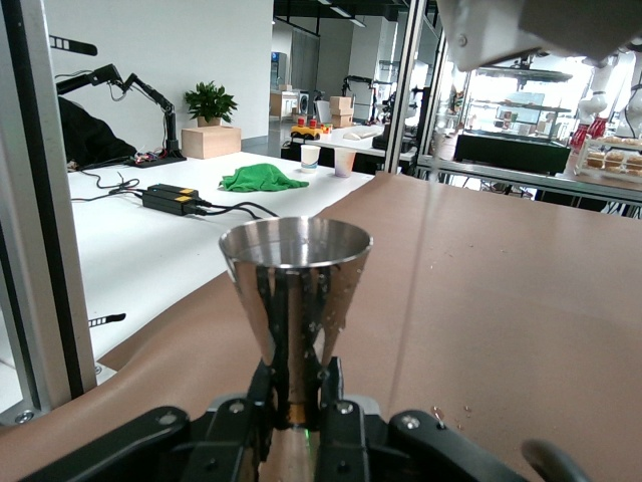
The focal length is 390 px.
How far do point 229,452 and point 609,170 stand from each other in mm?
2235

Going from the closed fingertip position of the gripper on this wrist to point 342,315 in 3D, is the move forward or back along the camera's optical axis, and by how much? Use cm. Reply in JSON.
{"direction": "back", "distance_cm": 4.4}

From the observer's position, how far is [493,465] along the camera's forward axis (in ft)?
0.304

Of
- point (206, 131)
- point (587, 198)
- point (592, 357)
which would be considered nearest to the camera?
point (592, 357)

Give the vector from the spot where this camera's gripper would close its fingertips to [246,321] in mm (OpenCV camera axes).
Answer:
(-81, 28, 293)

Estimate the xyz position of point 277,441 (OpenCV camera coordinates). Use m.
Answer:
(-0.016, 0.068, 0.133)

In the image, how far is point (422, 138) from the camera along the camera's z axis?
1.984 metres

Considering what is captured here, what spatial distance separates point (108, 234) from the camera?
0.680 metres

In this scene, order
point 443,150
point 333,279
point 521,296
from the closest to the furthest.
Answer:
1. point 333,279
2. point 521,296
3. point 443,150

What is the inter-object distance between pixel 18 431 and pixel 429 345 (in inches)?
15.19

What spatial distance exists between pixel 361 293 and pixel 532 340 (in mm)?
225

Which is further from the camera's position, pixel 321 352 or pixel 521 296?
pixel 521 296

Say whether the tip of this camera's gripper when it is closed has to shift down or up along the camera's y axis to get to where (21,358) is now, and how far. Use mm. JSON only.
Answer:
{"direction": "down", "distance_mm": 23}

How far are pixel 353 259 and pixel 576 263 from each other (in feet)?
2.646

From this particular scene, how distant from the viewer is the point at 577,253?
803 mm

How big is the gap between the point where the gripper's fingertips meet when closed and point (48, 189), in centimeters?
21.4

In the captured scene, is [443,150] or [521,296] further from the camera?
[443,150]

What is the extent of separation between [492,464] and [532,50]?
0.675 ft

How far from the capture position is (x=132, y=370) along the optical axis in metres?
0.348

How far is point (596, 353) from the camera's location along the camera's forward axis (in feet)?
1.543

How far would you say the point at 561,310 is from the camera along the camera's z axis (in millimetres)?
566

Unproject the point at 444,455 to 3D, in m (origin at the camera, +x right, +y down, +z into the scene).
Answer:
(0.030, 0.052, 0.096)

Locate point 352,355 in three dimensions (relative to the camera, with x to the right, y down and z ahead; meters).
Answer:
(0.031, 0.120, 0.423)

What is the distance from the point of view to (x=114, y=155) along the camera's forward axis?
1561 mm

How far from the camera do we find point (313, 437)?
0.436 ft

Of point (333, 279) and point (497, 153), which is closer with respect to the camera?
point (333, 279)

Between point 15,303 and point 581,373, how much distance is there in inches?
21.28
